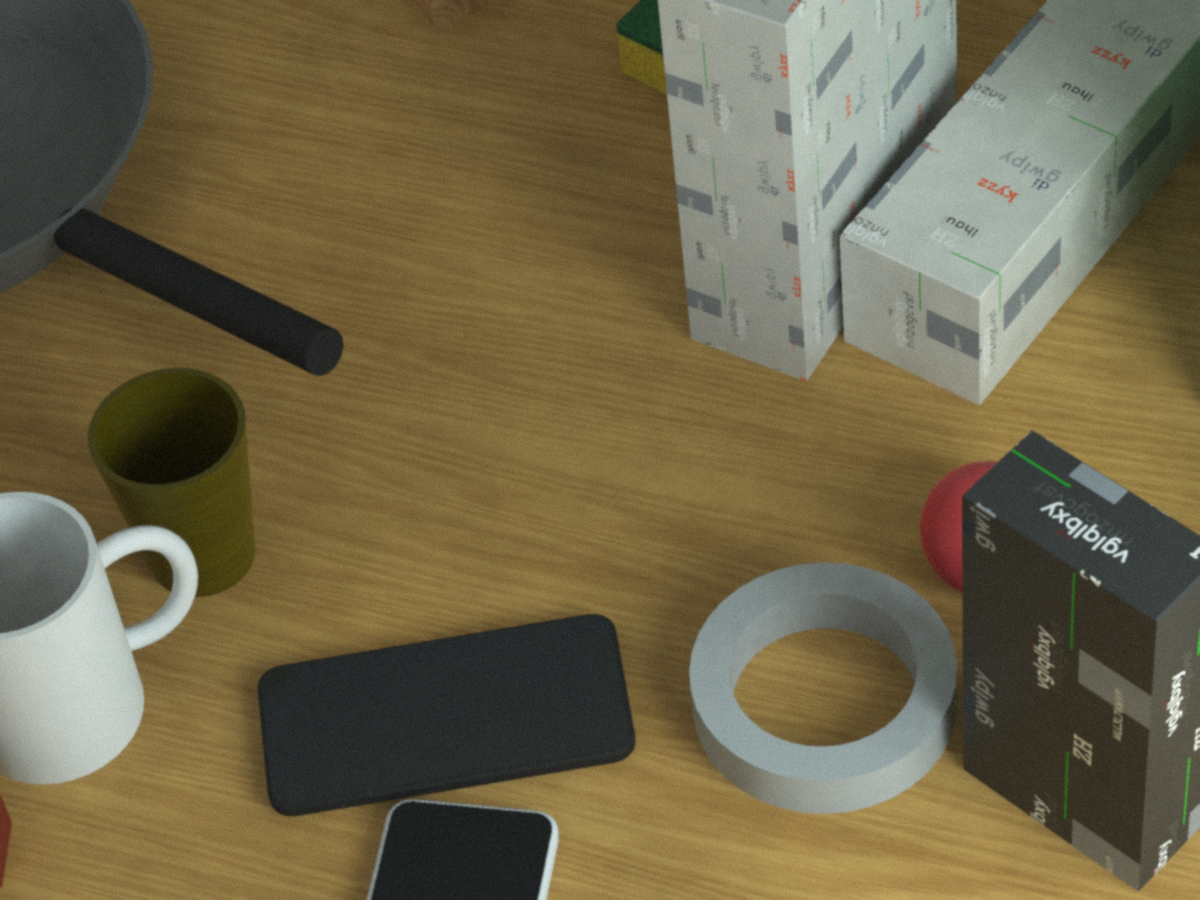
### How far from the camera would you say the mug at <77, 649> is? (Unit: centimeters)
It's roughly 135 cm from the lens.

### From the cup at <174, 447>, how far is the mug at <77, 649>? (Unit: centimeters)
Around 13 cm.

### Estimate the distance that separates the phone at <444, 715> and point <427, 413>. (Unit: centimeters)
About 17 cm apart.

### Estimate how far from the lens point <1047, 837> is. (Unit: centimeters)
Its depth is about 135 cm.

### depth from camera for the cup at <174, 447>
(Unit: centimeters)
146 cm, roughly.

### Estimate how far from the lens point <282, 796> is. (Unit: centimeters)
Estimated at 138 cm.

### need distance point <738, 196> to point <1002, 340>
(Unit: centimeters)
Around 14 cm.

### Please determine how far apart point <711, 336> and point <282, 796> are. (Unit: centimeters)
Straight line: 30 cm.

